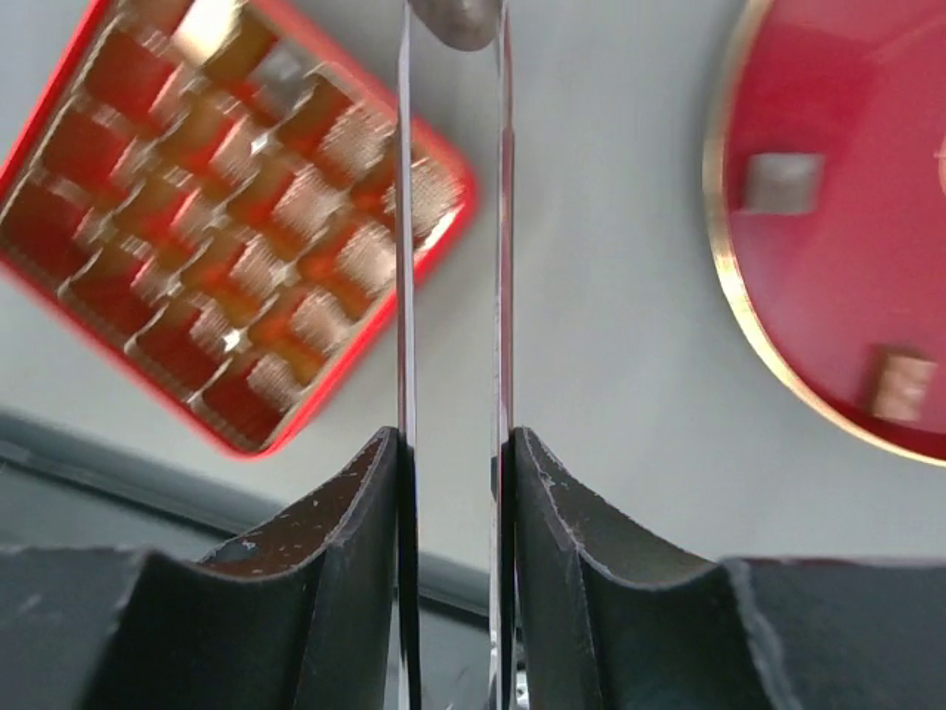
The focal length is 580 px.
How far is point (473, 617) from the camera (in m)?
0.37
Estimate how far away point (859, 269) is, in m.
0.29
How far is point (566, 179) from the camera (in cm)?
29.9
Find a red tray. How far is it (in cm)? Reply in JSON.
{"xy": [198, 173], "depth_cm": 30.1}
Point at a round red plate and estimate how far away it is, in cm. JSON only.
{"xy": [835, 80], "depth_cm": 27.1}
